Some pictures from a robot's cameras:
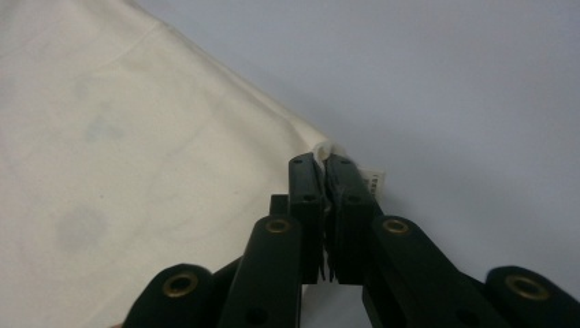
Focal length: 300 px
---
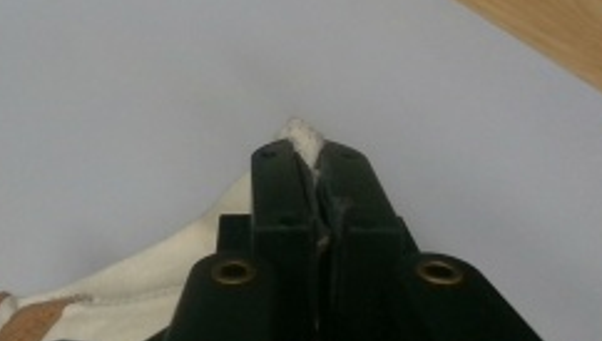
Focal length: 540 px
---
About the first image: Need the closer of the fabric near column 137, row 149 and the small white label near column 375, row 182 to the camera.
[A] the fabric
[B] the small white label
[B] the small white label
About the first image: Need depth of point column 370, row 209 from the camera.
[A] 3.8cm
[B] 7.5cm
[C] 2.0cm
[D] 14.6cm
[B] 7.5cm
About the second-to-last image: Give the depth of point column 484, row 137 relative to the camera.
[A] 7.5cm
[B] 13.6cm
[B] 13.6cm
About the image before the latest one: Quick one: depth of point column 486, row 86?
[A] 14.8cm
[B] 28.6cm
[A] 14.8cm
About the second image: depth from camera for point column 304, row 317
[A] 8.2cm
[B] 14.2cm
[A] 8.2cm
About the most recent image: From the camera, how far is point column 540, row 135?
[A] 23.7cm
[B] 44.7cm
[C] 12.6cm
[A] 23.7cm
